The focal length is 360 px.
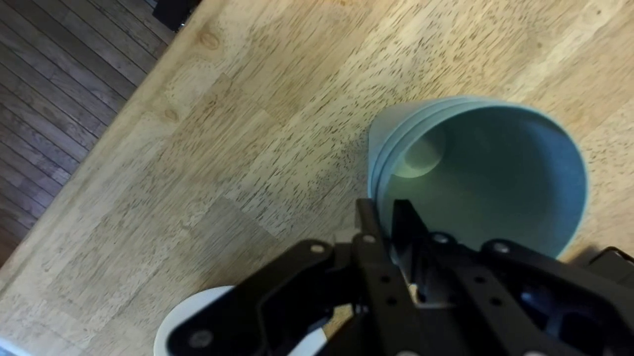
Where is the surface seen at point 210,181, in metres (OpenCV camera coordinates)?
(-0.095, 0.001, 0.317)

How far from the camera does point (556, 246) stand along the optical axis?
0.560ft

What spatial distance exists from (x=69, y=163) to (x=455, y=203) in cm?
141.1

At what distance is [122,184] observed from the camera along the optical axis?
317 mm

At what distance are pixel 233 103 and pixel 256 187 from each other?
0.074 metres

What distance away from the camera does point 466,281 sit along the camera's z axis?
96 mm

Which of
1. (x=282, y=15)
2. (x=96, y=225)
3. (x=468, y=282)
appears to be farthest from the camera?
(x=96, y=225)

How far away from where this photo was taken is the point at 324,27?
0.278 m

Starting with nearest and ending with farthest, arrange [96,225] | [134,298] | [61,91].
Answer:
[96,225]
[134,298]
[61,91]

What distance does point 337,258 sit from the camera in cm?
12.4

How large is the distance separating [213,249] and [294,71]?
6.98 inches

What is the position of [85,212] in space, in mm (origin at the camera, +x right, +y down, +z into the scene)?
(-210, 29, 325)

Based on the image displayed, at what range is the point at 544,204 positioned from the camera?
181 millimetres

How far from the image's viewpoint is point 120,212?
0.325 metres

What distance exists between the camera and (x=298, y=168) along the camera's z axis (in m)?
0.313

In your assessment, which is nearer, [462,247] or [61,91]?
[462,247]

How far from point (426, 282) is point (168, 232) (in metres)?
0.271

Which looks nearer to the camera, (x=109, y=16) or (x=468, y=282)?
(x=468, y=282)

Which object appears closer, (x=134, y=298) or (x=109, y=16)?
(x=134, y=298)

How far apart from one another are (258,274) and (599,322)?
0.092 m

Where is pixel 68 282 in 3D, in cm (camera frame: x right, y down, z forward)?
(-24.0, 9.8, 34.7)

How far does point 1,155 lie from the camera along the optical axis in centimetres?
125.3

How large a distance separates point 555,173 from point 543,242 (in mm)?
34
